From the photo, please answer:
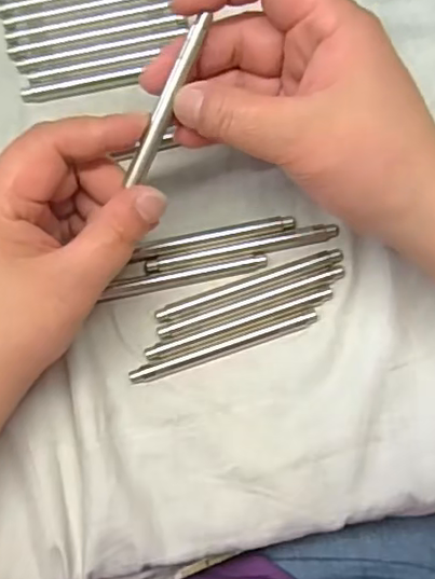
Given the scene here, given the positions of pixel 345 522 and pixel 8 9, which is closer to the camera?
pixel 345 522

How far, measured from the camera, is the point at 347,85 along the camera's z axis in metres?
0.248

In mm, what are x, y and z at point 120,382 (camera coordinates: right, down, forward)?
(-47, 45, 313)

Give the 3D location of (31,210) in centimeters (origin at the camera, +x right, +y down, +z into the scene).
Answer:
(-7.2, -3.0, 25.5)

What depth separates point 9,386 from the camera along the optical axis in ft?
0.856

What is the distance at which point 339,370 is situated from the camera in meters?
0.311

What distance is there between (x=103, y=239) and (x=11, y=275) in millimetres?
38

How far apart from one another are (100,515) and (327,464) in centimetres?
10.7

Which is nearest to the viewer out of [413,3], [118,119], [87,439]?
[118,119]

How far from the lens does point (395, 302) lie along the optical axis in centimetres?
31.8

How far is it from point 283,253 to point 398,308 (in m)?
0.061

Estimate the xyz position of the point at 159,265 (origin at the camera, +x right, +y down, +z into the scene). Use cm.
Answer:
(-2.9, -1.1, 32.5)

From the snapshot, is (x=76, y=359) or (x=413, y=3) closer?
(x=76, y=359)

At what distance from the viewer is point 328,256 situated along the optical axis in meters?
0.323

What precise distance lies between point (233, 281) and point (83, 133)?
0.347 ft

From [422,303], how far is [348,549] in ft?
0.731

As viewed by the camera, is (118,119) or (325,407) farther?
(325,407)

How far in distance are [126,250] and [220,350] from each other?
0.255 feet

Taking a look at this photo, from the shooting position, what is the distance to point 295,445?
0.305m

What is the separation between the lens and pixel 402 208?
254 mm

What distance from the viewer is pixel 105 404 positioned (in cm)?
30.9

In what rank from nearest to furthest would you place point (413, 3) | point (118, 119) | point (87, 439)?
point (118, 119) → point (87, 439) → point (413, 3)

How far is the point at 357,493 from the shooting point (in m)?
0.304
